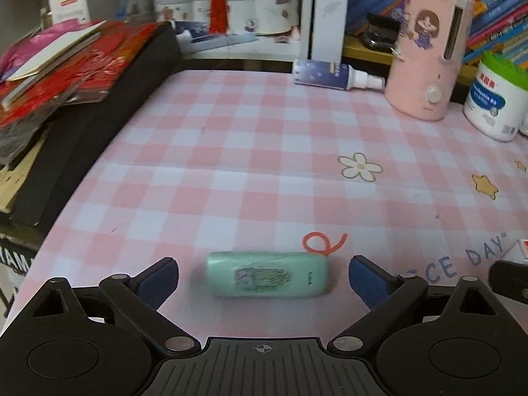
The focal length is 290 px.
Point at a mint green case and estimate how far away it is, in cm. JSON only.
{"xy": [294, 274], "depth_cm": 14.7}
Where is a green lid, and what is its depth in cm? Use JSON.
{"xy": [495, 63], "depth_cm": 23.9}
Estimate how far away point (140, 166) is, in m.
0.234
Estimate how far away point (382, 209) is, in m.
0.204
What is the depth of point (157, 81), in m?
0.337
